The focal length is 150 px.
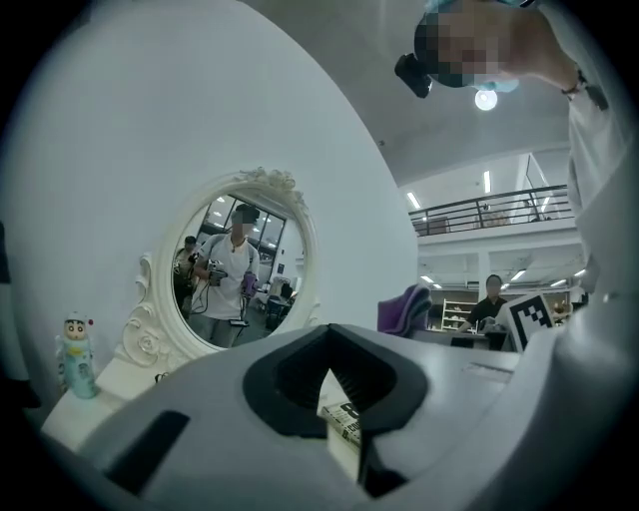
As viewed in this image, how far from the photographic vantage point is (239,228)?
0.474 metres

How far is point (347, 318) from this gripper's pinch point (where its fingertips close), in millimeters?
687

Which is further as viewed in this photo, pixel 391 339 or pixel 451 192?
pixel 451 192

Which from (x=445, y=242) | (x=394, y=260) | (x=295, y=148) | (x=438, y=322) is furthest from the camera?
(x=438, y=322)

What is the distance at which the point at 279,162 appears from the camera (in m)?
0.530

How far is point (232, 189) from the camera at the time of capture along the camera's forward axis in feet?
1.410

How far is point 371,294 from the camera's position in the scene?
0.893 metres

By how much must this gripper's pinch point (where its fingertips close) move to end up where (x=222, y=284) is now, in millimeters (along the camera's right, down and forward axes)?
(-332, 49, 321)

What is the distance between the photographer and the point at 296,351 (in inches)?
2.83

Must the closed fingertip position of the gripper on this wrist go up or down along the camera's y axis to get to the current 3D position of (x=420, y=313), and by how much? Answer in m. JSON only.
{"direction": "down", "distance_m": 0.024}

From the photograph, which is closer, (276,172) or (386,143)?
(276,172)

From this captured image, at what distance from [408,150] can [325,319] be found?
15.656ft

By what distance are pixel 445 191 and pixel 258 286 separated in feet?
17.620

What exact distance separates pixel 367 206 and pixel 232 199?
791 mm

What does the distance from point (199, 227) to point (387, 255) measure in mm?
1120

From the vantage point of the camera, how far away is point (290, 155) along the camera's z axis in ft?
1.852

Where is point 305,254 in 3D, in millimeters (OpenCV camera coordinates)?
(-73, 3, 623)

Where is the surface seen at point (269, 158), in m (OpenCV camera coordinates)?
(-0.204, -0.364, 0.502)

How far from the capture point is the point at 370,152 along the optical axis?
1.098 metres

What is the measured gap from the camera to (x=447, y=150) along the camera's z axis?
278.7 cm

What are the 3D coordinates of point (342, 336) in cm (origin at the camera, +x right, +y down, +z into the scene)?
(1.3, 5.3, 8.8)

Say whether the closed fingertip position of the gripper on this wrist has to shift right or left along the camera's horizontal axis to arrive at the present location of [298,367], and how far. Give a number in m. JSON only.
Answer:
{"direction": "left", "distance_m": 0.021}

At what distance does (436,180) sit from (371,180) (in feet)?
13.541

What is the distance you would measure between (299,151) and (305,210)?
28.8 centimetres

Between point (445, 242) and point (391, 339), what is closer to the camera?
point (391, 339)

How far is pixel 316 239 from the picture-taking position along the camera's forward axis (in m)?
0.616

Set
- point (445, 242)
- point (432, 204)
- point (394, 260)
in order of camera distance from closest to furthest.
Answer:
1. point (394, 260)
2. point (445, 242)
3. point (432, 204)
